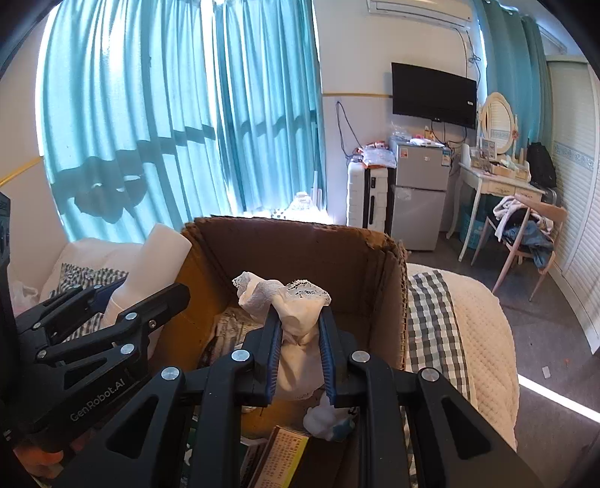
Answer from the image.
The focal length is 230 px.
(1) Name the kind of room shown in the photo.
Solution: A bedroom
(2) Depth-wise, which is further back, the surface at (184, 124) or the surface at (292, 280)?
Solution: surface at (184, 124)
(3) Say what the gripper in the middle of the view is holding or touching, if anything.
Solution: It is holding a bunched cream-coloured cloth with a lacy edge.
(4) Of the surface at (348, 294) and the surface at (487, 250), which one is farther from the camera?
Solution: surface at (487, 250)
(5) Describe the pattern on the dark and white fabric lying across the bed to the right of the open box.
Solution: It has a checked gingham pattern.
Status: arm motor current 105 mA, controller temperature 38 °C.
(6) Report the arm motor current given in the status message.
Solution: The arm motor current is 105 mA.
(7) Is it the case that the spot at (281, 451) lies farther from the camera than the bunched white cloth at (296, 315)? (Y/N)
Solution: Y
